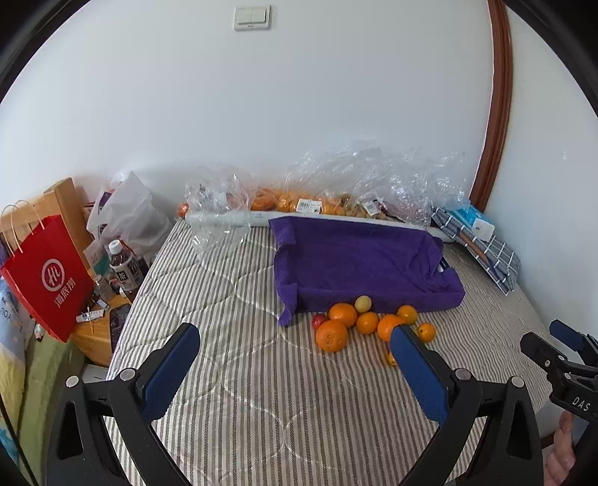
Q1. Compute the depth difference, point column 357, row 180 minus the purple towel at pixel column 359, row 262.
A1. 5.2 in

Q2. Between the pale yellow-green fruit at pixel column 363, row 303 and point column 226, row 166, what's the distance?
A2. 19.5 in

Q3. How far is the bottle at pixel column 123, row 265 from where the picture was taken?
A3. 15.3 in

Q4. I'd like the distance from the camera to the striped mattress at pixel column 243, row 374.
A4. 10.0 in

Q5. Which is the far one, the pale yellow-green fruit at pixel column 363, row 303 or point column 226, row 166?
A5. point column 226, row 166

